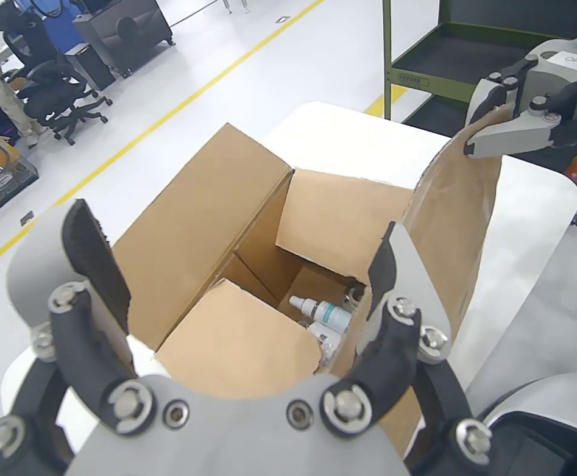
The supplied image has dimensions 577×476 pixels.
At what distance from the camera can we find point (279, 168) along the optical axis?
0.405 meters

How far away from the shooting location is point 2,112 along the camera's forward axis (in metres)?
2.523

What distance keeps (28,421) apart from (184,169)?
33.1 cm

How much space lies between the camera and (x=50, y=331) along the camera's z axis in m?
0.069

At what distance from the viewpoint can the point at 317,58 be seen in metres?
2.116

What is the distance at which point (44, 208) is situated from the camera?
6.326 feet

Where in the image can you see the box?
[202,227]

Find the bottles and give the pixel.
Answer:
(321, 311)

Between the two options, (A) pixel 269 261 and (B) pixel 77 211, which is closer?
(B) pixel 77 211

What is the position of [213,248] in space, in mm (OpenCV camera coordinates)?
(-95, 14, 368)

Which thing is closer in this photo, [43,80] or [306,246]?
[306,246]

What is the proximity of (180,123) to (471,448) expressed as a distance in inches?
94.27

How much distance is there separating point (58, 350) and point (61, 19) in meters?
4.503

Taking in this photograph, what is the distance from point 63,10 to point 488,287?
4.466 m

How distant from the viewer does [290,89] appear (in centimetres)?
197.0

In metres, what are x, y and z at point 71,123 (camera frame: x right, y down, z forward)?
(-2.083, -1.097, 2.407)

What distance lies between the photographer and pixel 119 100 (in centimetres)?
264.5

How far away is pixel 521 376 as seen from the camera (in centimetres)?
89.7

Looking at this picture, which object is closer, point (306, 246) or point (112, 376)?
point (112, 376)
